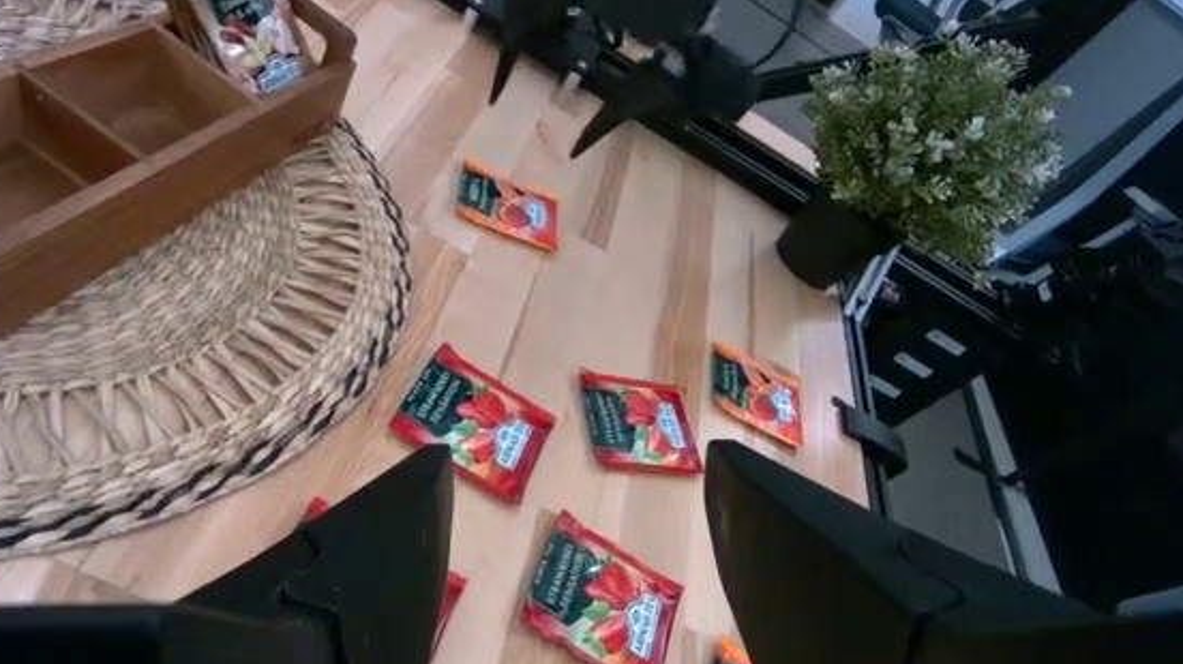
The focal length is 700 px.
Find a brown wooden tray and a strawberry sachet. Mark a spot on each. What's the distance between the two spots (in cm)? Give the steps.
Brown wooden tray: at (33, 166), depth ≈ 31.6 cm
Strawberry sachet: at (599, 607), depth ≈ 32.9 cm
Offset in the image plane ≈ 33.3 cm
Depth offset = 32.9 - 31.6 = 1.3 cm
Straight-line distance = √(offset in the image plane² + depth offset²) = √(33.3² + 1.3²) = 33.3 cm
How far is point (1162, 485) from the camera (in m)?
1.928
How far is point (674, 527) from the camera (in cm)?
38.5
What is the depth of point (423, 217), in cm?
44.4
